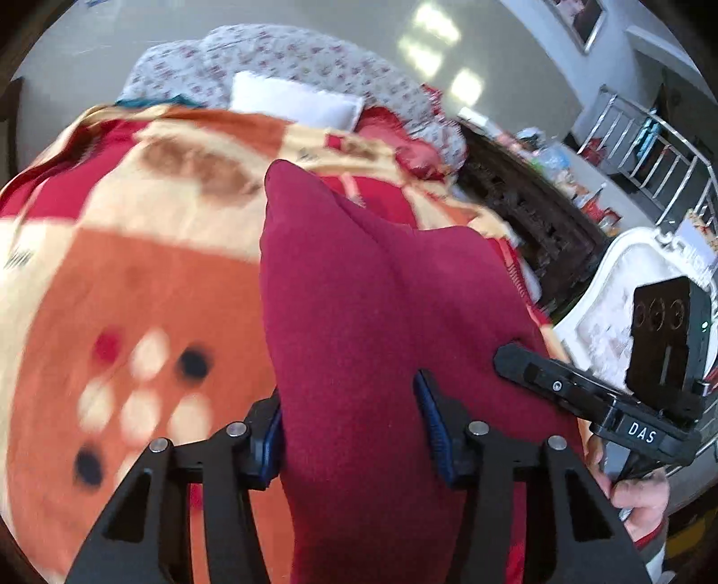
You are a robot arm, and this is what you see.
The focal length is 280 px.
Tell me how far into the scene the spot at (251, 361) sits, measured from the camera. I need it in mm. Approximately 204 millimetres.
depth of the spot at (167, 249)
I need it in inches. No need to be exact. About 9 inches from the camera.
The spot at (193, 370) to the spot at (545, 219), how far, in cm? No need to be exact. Close to 120 centimetres.
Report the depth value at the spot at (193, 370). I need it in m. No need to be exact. That's 0.18 metres.
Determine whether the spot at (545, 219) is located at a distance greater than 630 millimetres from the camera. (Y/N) Y.
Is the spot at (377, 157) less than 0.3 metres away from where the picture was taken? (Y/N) N.
